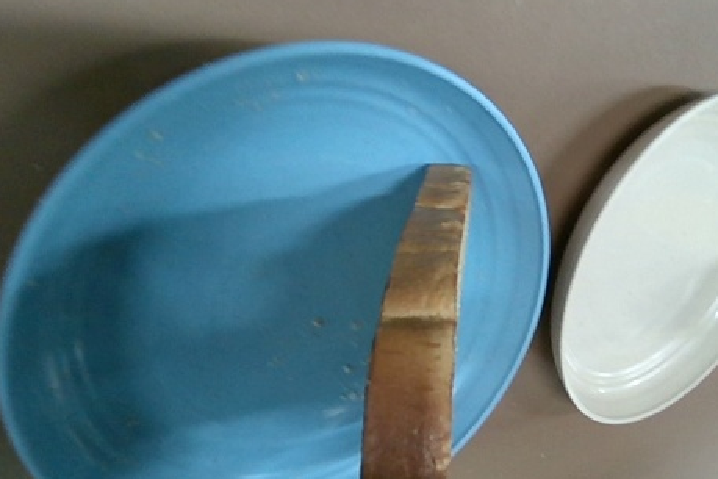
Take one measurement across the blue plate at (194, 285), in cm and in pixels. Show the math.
Actual size ≈ 19.0 cm
Edges: (26, 461), (512, 128)
Size in the image = √((512 − 26)² + (461 − 128)²) = 589 px
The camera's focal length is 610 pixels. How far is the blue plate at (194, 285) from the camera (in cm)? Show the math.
Depth = focal length × actual size / size in the image = 610 × 19.0 / 589 = 19.7 cm
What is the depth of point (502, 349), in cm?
28.3
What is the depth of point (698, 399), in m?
0.481
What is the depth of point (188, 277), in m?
0.202
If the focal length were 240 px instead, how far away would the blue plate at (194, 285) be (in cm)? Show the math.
Depth = focal length × actual size / size in the image = 240 × 19.0 / 589 = 7.7 cm
